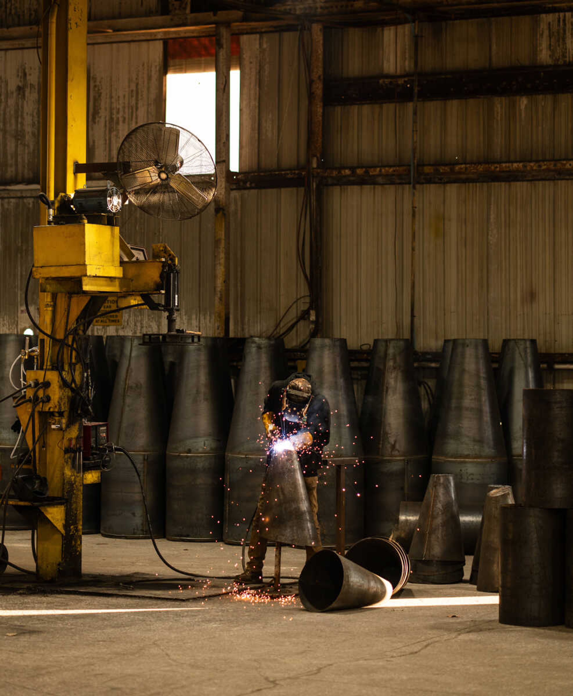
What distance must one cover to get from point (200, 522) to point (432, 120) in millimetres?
6009

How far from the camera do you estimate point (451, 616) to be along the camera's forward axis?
13031 mm

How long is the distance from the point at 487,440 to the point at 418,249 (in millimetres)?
4350

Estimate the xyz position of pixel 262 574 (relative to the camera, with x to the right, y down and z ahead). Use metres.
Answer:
(-0.20, 1.89, 16.45)

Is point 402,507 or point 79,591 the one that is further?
point 402,507

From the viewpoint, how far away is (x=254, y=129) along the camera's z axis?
24484mm

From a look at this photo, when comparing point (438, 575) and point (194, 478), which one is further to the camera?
point (194, 478)

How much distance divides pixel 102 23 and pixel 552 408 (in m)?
14.0

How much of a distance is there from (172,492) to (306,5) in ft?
22.0

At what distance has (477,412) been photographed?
19.7m

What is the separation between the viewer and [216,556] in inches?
734

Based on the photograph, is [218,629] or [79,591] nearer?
[218,629]

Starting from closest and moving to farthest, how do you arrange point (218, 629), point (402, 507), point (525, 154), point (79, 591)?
point (218, 629) → point (79, 591) → point (402, 507) → point (525, 154)

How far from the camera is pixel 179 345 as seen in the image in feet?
57.9

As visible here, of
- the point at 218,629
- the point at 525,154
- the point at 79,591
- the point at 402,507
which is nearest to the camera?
the point at 218,629

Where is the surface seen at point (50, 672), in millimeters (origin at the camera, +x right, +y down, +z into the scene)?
(-1163, 1604, 9703)

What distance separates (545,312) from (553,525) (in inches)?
417

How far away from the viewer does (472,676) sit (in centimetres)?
977

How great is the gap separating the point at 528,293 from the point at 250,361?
4.05 meters

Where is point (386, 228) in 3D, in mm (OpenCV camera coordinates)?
(1196, -1432, 23609)

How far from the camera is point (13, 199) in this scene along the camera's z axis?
2584 centimetres

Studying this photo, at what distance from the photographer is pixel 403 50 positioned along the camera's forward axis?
23734 mm

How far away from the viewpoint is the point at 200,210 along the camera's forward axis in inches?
579
